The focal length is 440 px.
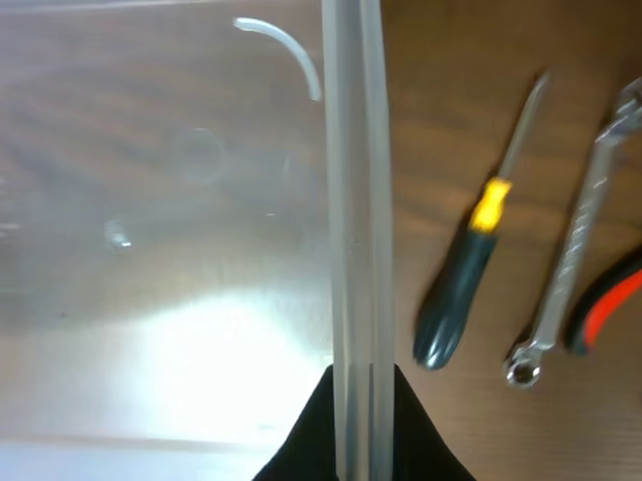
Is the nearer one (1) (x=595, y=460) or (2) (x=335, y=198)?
(2) (x=335, y=198)

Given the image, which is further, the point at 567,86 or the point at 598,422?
the point at 598,422

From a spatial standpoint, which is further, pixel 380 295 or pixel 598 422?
pixel 598 422

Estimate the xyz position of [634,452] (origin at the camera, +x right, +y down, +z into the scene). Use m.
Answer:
(0.199, 0.135, 0.257)

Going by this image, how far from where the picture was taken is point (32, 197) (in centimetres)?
20.5

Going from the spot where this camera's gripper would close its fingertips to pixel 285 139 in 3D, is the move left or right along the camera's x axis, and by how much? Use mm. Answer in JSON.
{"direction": "left", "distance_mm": 23}

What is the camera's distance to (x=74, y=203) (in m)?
0.206

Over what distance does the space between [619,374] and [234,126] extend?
9.99 inches

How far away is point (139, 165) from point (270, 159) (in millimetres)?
58

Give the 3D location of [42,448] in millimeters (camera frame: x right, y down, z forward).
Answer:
(-150, 112, 246)

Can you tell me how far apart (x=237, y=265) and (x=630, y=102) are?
0.205 meters

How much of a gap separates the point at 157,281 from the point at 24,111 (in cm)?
9.1

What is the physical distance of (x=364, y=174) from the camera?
0.656 feet

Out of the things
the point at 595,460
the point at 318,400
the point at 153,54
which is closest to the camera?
the point at 318,400

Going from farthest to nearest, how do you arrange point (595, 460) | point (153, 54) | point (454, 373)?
point (595, 460) > point (454, 373) > point (153, 54)

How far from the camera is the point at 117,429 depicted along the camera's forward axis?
24.3cm

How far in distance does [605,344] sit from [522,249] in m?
0.081

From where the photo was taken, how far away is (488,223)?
7.97 inches

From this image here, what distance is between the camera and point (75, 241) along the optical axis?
0.212 metres

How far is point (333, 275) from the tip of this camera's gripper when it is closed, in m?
0.121

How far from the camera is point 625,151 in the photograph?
0.201m

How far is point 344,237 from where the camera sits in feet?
0.682

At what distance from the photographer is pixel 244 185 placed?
8.05 inches

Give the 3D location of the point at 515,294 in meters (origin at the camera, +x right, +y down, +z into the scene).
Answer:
(0.104, 0.029, 0.223)

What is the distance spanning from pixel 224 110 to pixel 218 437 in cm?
17.5

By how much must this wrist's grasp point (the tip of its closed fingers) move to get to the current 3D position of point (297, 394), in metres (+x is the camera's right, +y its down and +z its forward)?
(-0.020, 0.050, 0.144)

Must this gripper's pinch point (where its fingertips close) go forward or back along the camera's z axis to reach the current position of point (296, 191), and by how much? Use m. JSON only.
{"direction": "forward", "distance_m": 0.110}
